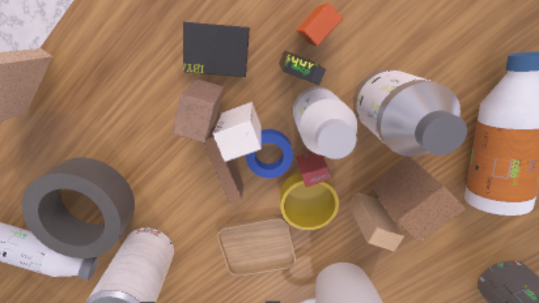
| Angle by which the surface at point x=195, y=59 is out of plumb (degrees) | 90 |
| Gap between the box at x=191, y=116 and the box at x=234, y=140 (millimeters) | 5 |
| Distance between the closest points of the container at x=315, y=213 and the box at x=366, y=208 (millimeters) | 20 |
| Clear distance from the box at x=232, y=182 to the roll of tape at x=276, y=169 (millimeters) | 17 |
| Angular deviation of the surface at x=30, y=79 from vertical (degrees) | 0 |
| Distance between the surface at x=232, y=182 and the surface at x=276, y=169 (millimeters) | 54 |
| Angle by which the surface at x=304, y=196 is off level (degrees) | 0 |
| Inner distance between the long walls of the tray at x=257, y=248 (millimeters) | 75 |
